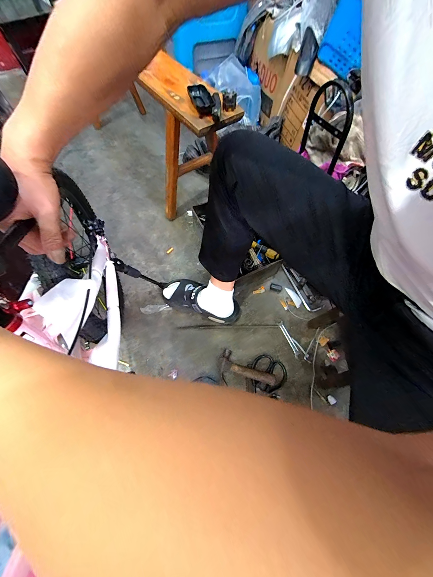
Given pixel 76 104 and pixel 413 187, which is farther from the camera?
pixel 76 104

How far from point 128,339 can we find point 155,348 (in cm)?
9.8

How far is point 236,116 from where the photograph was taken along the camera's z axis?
1.944ft

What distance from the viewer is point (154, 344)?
714 mm

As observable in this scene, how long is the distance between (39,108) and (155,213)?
0.73 metres

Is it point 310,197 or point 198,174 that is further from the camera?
point 198,174

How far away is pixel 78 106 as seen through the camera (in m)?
0.25

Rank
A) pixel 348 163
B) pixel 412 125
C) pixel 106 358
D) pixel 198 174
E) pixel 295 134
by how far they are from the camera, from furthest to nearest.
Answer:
pixel 198 174 → pixel 295 134 → pixel 348 163 → pixel 106 358 → pixel 412 125

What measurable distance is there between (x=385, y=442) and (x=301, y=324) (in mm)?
711

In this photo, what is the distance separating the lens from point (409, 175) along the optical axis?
0.575 feet

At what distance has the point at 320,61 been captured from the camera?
2.243 feet

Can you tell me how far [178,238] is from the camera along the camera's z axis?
2.935 ft

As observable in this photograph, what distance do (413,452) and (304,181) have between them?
0.44 metres

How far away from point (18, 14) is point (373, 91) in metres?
2.24

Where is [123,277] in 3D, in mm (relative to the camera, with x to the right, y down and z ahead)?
(-351, -41, 801)

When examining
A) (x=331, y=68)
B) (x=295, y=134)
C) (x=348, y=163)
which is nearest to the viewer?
(x=348, y=163)

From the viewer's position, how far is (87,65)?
0.23 m

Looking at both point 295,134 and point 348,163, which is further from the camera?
point 295,134

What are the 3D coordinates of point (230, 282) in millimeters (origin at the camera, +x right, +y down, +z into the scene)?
(42, -16, 629)

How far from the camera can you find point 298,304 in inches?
30.45

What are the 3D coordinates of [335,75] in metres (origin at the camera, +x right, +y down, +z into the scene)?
(0.382, -0.685, 0.685)

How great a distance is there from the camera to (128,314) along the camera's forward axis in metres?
0.75

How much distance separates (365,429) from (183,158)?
3.949 feet
